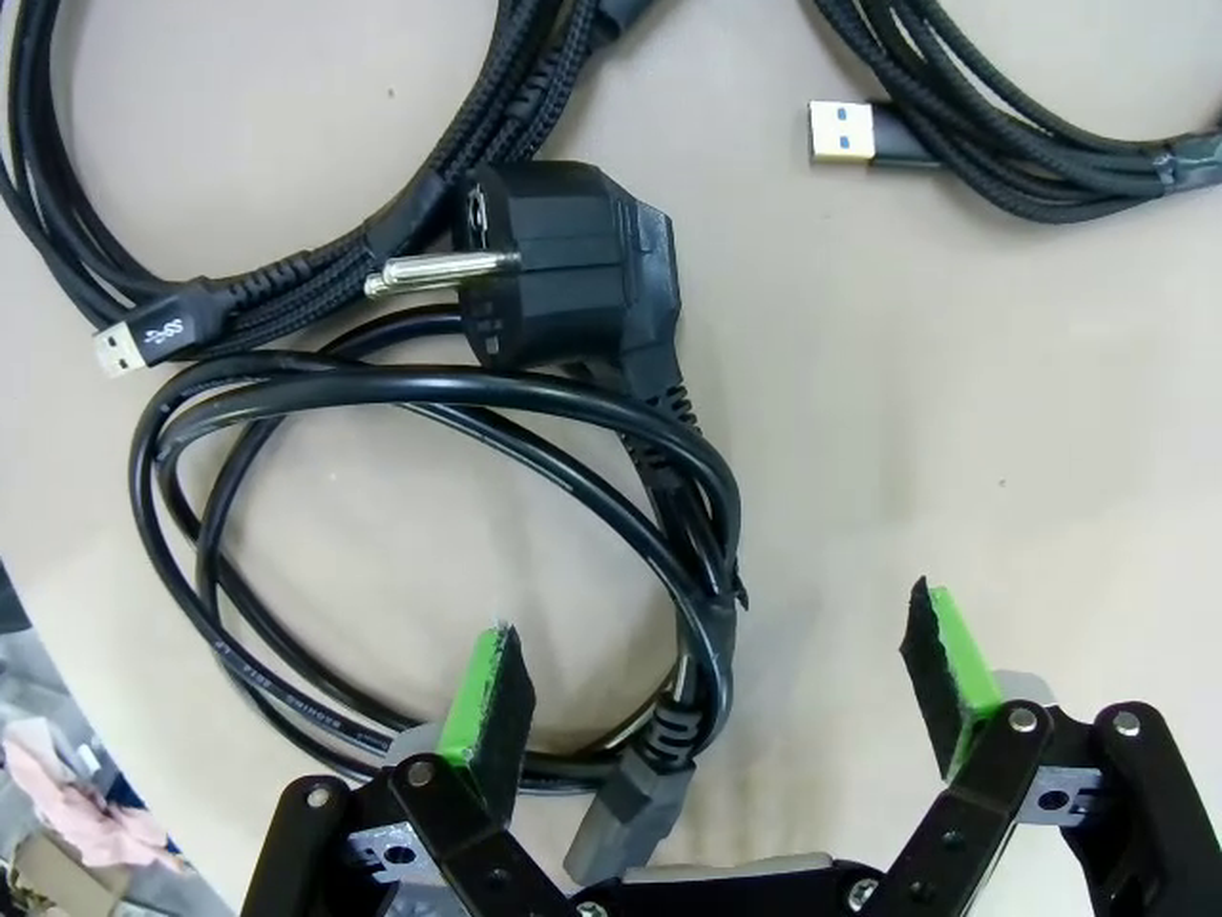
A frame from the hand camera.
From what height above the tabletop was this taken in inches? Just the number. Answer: 5.7
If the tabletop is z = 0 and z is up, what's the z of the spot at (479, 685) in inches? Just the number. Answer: 2.0
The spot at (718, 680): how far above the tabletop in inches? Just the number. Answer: 0.9
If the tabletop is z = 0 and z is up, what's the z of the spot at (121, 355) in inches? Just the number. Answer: 1.1
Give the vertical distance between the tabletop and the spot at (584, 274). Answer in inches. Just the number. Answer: 1.2
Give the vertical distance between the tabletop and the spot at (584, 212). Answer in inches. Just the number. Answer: 1.2
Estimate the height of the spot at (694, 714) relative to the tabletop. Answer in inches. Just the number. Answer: 0.9
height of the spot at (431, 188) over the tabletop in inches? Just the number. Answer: 0.6
